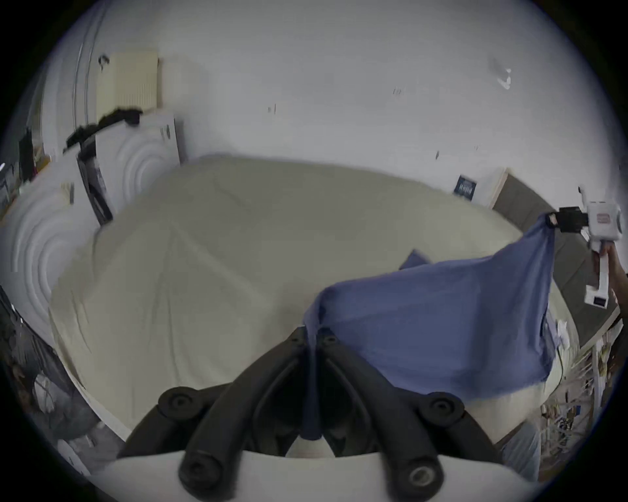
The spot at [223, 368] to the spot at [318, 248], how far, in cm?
33.8 cm
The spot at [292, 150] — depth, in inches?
37.1 in
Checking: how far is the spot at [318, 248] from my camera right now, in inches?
18.3 in
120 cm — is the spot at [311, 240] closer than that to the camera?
yep
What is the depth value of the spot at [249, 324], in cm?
29.5 cm
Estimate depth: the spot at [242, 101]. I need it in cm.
76.0 cm
